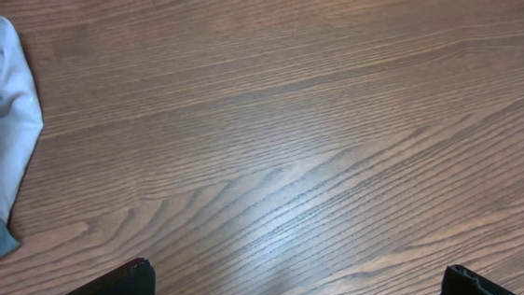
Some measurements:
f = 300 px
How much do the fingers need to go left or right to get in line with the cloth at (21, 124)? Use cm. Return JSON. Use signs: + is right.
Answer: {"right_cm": -25.3}
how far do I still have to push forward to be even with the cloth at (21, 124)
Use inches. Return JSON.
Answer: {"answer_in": 7.6}
